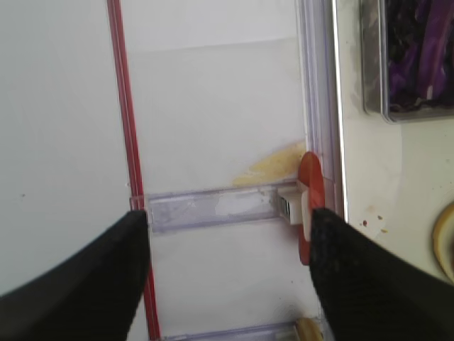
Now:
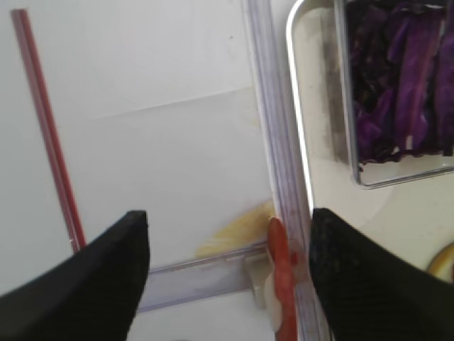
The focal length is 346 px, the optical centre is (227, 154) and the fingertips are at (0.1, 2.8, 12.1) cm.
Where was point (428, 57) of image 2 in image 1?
[448, 18]
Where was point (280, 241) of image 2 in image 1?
[314, 171]
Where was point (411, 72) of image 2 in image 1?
[434, 29]
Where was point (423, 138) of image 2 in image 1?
[441, 89]
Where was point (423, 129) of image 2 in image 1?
[442, 81]
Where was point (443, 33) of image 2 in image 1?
out of view
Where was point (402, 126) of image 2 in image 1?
[425, 76]
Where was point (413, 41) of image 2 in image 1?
[437, 4]
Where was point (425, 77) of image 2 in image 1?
[446, 35]
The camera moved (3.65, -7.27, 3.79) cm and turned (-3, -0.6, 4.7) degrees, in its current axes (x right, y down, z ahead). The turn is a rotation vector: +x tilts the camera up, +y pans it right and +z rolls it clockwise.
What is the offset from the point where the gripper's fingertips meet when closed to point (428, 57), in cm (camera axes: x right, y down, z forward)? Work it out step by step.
Same point in image 1: (448, 18)
Lens distortion: small
Corrected for the turn = (448, 18) rotated by (3, 0.6, -4.7) degrees = (445, -23)
Disparity in y = -23 - 57 = -80 px
Pixels from centre = -23 - 154 = -177 px
Depth = (focal length · move down - pixels from centre · move ahead) / disparity = (346 · (-7.27) - (-177) · 3.79) / (-80) = (-2515.42 - (-670.83)) / (-80) = -1844.59 / (-80) = 23.1 cm
Right of the camera ≈ 13.2 cm
Down from the camera ≈ -6.3 cm
Offset = (right, down, depth) - fingertips = (13.2, -6.3, 23.1) - (0.1, 2.8, 12.1) = (13.1, -9.1, 11.0) cm
Between the fingers? no
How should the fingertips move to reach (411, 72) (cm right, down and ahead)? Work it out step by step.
Same point in image 1: (434, 29)
Lens distortion: small
Corrected for the turn = (434, 29) rotated by (3, 0.6, -4.7) degrees = (432, -10)
Disparity in y = -10 - 72 = -82 px
Pixels from centre = -10 - 154 = -164 px
Depth = (focal length · move down - pixels from centre · move ahead) / disparity = (346 · (-7.27) - (-164) · 3.79) / (-82) = (-2515.42 - (-621.56)) / (-82) = -1893.86 / (-82) = 23.1 cm
Right of the camera ≈ 12.0 cm
Down from the camera ≈ -5.4 cm
Offset = (right, down, depth) - fingertips = (12.0, -5.4, 23.1) - (0.1, 2.8, 12.1) = (11.9, -8.2, 11.0) cm
Between the fingers? no
